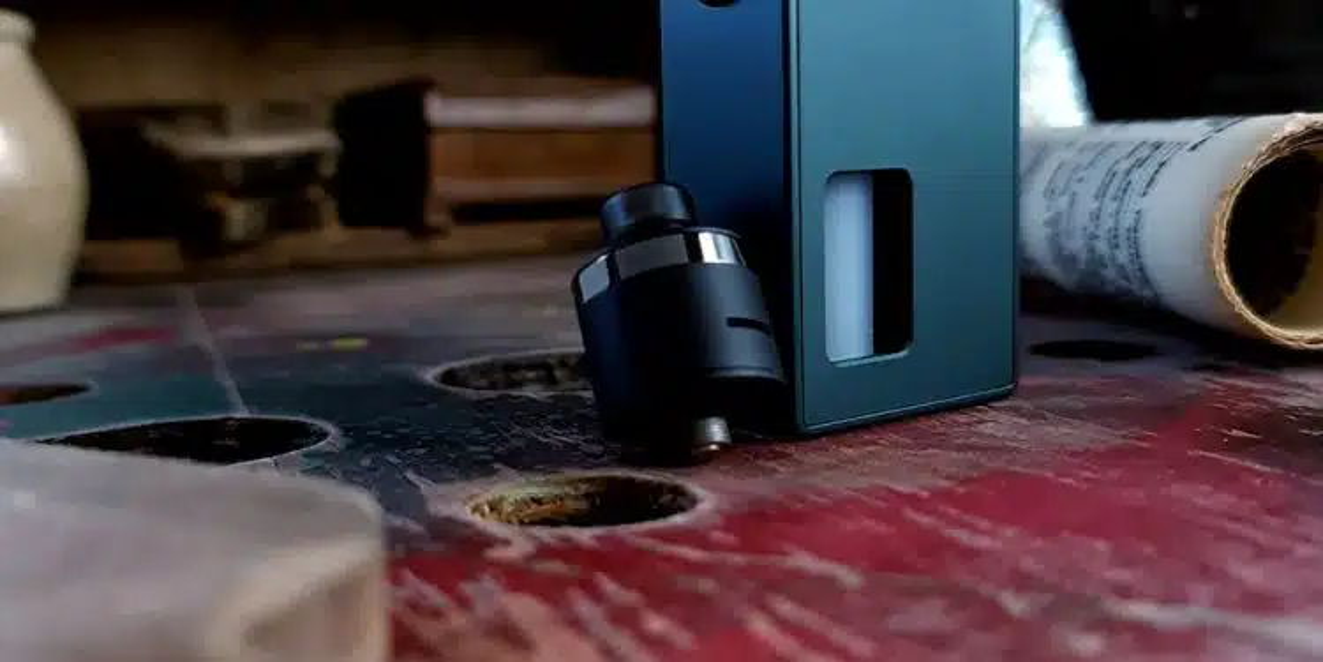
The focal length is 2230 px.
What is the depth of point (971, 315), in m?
0.34
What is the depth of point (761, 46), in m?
0.32
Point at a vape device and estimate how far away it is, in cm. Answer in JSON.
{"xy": [672, 331], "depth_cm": 30.0}
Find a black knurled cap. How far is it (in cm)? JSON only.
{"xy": [644, 207], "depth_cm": 31.3}
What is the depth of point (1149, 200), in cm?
39.1
